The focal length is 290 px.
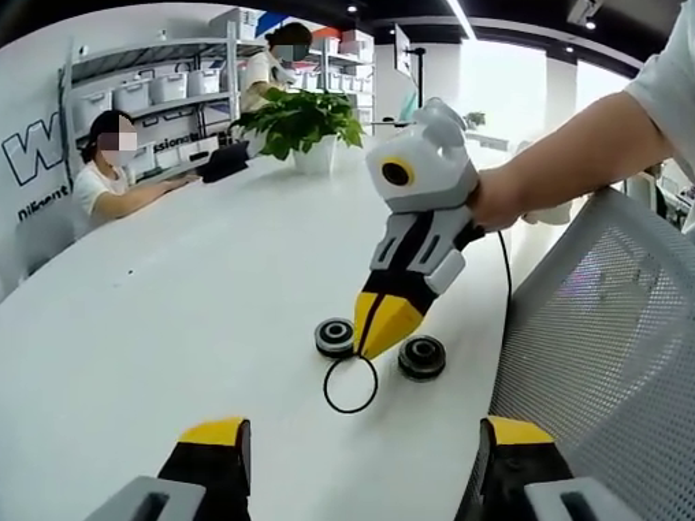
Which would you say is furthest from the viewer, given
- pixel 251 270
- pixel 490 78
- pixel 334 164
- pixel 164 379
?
pixel 490 78

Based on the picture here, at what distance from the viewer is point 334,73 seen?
126.18 inches

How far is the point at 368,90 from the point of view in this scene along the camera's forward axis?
3.775 m

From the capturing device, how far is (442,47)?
374.8 centimetres

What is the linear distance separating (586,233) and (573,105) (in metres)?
4.997

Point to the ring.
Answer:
[350, 384]

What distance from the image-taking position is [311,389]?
9.11 inches

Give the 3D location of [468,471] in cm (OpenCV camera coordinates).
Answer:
(8.3, 14.8, 15.2)

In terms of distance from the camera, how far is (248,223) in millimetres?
581

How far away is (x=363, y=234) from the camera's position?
0.491 metres

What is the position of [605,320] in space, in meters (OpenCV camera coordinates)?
(0.211, 0.044, 0.165)

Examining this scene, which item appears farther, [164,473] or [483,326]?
[483,326]

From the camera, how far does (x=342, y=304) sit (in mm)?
330

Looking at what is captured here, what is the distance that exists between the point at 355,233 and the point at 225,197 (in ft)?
1.622

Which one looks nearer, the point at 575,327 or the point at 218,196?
the point at 575,327

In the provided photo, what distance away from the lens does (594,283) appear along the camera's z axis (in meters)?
0.199

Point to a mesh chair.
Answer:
[628, 368]

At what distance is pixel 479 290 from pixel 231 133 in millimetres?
2644

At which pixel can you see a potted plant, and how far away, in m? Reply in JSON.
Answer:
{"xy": [303, 119], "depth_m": 0.779}

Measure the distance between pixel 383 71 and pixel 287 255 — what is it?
4.821 meters
